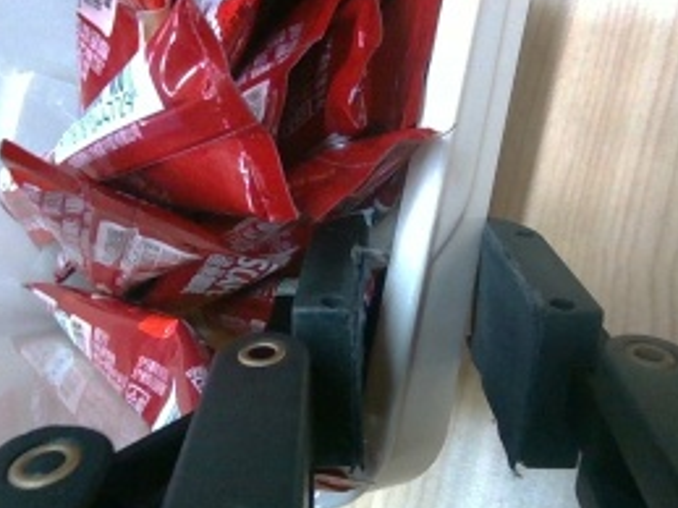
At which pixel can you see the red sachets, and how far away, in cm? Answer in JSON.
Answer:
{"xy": [195, 158], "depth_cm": 9.1}

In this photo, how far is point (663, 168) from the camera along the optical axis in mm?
113

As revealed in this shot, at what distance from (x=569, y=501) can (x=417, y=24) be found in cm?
9.7

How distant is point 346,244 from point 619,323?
6.3 centimetres

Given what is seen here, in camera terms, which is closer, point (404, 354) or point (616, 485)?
point (616, 485)

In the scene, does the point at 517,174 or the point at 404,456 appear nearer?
the point at 404,456

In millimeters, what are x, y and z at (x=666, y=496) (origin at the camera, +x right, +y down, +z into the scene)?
(32, 24, 53)

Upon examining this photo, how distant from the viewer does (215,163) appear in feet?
0.29

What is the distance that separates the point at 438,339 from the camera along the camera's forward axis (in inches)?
3.74

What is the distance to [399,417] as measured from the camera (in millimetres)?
93

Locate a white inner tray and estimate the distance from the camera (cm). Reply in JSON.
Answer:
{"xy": [441, 197], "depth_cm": 9.0}

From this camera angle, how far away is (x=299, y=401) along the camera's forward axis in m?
0.07

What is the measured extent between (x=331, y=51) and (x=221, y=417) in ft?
0.21

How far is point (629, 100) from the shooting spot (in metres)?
0.12

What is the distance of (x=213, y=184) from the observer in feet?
0.30

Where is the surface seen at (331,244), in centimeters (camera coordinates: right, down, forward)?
(-0.1, -0.2, 9.5)

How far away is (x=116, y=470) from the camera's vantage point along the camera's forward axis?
2.53 inches

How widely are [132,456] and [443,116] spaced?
65 millimetres

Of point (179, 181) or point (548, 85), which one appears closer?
point (179, 181)
